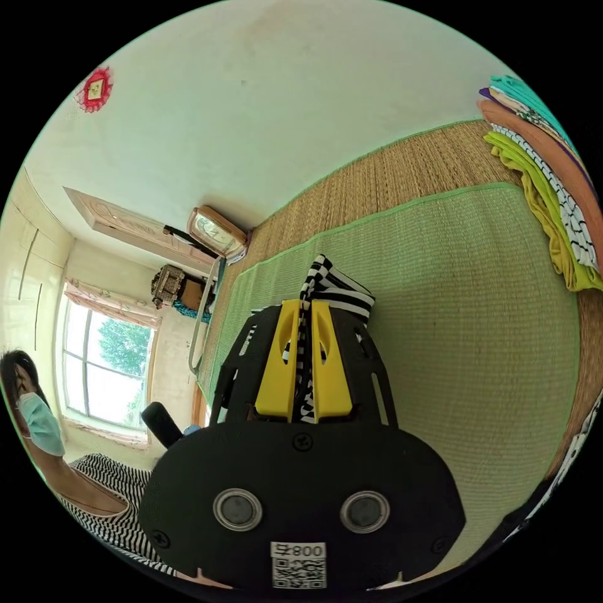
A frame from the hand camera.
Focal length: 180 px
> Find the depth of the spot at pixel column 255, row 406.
Roughly 0.059 m.
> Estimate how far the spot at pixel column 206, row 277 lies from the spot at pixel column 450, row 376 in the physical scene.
Estimated: 2.517 m.
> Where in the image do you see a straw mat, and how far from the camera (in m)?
column 402, row 169, 0.289 m
